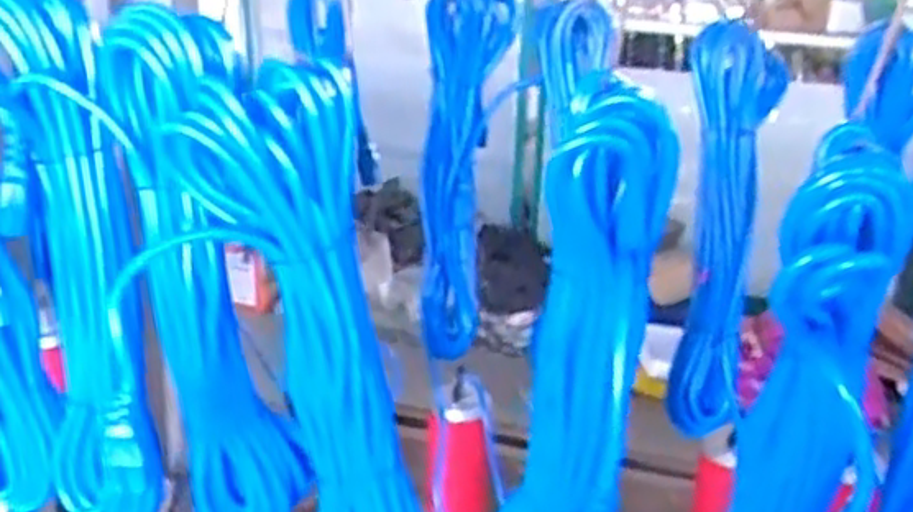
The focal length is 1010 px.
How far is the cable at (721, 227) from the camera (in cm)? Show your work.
Opposite edges: (742, 21), (713, 431)
Physical size ≈ 36.1 cm
Size in the image = sqrt((742 - 713)^2 + (431 - 21)^2) = 411 px
Depth = focal length * physical size / size in the image = 1010 * 36.1 / 411 = 88.7 cm
